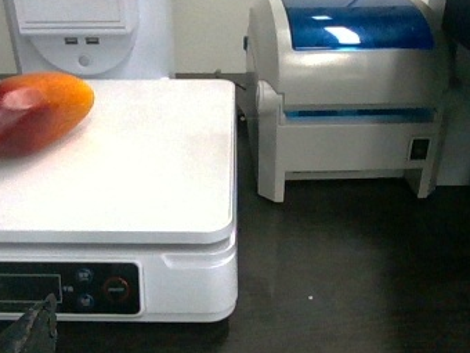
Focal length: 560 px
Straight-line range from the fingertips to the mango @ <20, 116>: 34.8 cm.
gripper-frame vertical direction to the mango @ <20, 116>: Down.
